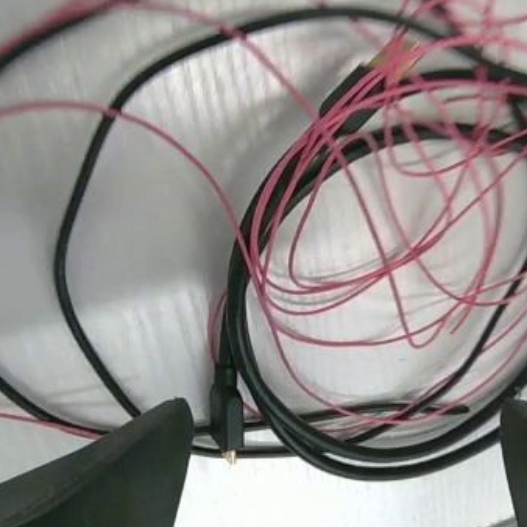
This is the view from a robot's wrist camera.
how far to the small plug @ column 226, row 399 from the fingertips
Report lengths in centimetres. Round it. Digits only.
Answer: 7
